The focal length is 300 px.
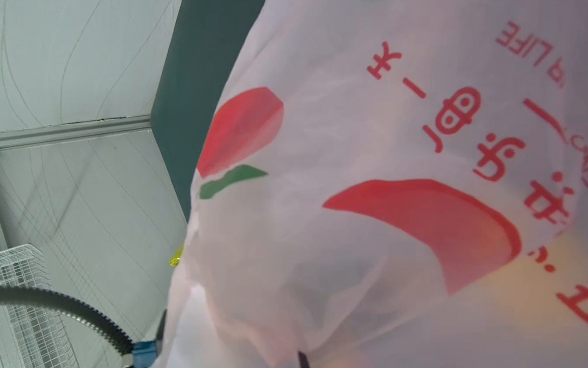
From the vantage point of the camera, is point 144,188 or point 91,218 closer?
point 91,218

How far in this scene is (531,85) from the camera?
0.107 m

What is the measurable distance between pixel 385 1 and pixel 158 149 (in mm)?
866

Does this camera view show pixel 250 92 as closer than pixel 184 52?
Yes

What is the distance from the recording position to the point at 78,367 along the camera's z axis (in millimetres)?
585

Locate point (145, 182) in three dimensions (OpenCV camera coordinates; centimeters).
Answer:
(-42.3, -0.1, 82.0)

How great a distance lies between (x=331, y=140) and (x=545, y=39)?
75 mm

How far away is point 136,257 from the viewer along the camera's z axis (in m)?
0.739

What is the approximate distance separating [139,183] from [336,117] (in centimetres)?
82.1

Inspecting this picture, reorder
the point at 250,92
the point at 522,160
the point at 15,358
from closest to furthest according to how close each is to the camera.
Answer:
the point at 522,160 → the point at 250,92 → the point at 15,358

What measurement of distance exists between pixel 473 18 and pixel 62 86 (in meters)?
0.769

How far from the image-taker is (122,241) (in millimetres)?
734

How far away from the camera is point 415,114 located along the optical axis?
117 millimetres

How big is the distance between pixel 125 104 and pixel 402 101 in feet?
2.767

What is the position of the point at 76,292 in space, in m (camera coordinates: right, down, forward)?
(-0.509, 0.236, 0.647)

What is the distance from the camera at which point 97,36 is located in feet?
1.814

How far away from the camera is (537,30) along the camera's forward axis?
107 millimetres

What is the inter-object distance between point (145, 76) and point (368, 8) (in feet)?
2.416

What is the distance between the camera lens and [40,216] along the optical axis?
66.5 centimetres

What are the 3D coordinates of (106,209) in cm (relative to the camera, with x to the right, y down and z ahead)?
(-49.1, 6.3, 74.3)

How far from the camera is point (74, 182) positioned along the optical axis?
72.4 cm

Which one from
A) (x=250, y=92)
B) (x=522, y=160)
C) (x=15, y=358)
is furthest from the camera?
(x=15, y=358)

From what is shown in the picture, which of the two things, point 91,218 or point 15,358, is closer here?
point 15,358
